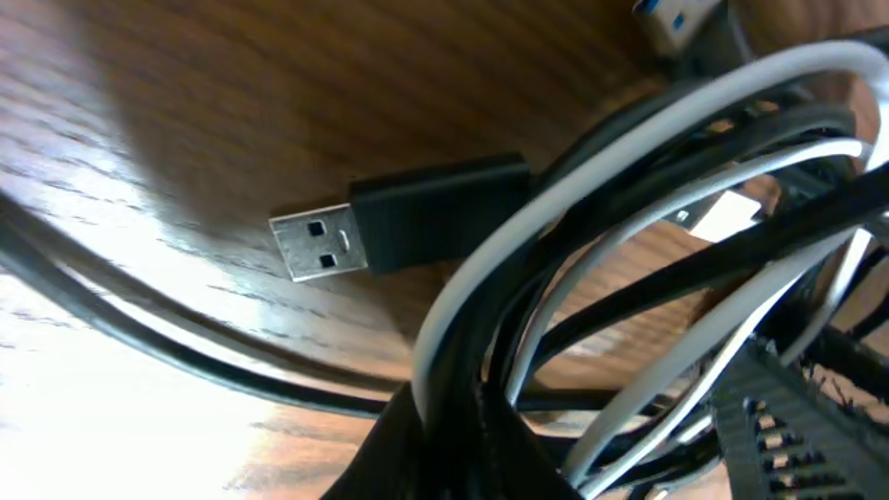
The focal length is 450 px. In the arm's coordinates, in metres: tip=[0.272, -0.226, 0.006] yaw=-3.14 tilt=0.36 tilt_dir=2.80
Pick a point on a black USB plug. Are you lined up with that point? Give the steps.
Black USB plug: at (375, 238)
Going straight down, the gripper lands at: (443, 409)
Offset right in the picture ≈ -0.009 m
Offset up in the picture ≈ 0.037 m
Picture right, in the arm's axes = (cos(yaw), sin(yaw)) = (cos(-3.14), sin(-3.14)) = (-1.000, -0.002)
Picture up, in the arm's axes = (-sin(yaw), cos(yaw)) = (0.002, -1.000)
Move = offset right × picture right + offset up × picture up = -0.009 × (-1.000, -0.002) + 0.037 × (0.002, -1.000) = (0.009, -0.037) m
Goal = tip + move = (0.272, -0.226) + (0.009, -0.037) = (0.281, -0.263) m
Distance to move = √(0.009² + (-0.037)²) = 0.038 m
Lined up (within 0.02 m)? 0.038 ≥ 0.02, so no
